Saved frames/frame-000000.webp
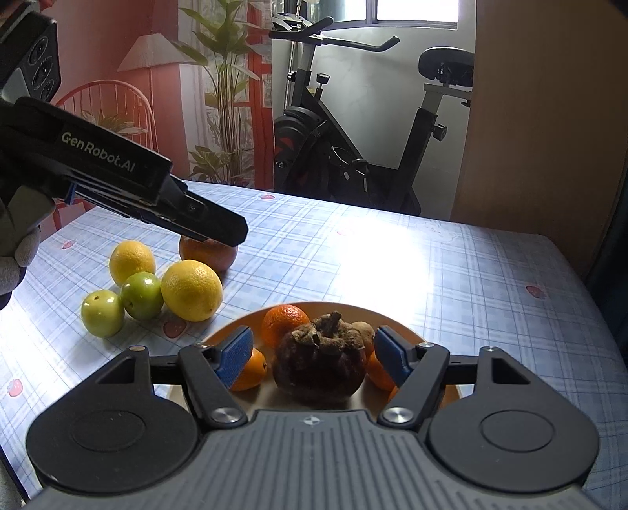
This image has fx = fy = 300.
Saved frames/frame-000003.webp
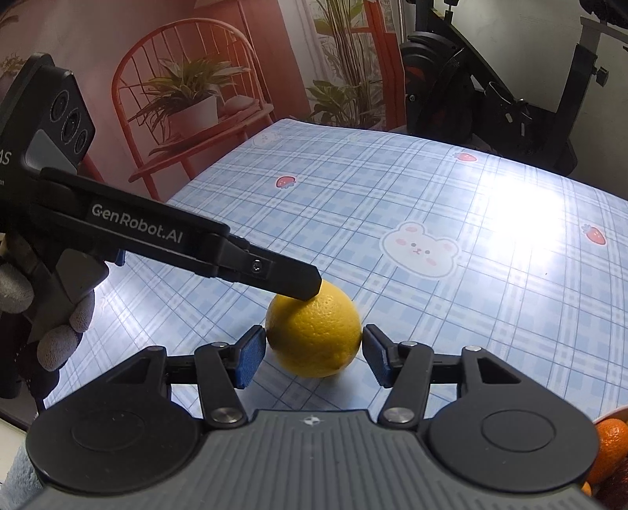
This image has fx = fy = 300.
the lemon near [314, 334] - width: 0.044 m.
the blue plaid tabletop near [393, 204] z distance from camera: 0.268 m.
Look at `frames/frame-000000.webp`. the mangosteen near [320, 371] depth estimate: 0.162 m.
